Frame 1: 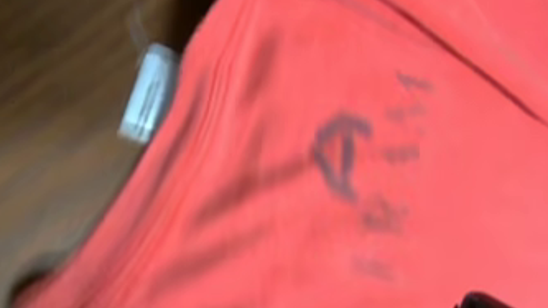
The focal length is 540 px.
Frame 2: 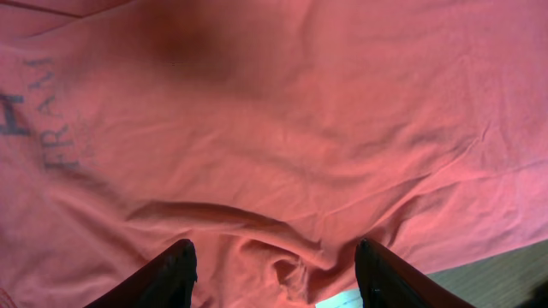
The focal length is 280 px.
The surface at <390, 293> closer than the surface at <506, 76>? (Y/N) Y
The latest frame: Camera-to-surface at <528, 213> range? 11.6 inches.
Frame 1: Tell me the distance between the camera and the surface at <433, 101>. 10.1 inches.
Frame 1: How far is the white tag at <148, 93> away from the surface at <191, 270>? It's about 2.7 inches.
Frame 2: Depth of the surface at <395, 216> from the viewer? Estimated at 10.8 inches.
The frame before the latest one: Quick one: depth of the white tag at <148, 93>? It's 7.8 inches away.
